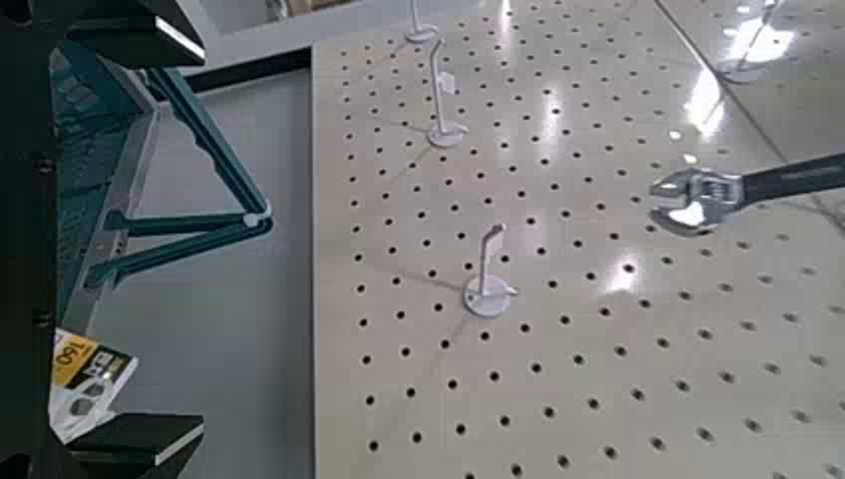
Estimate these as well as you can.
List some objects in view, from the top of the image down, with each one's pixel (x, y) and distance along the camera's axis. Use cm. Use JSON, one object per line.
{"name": "adjustable wrench", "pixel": [708, 196], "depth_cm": 24.1}
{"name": "white metal hook", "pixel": [485, 294], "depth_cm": 32.2}
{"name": "yellow and white package", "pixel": [88, 376], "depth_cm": 24.3}

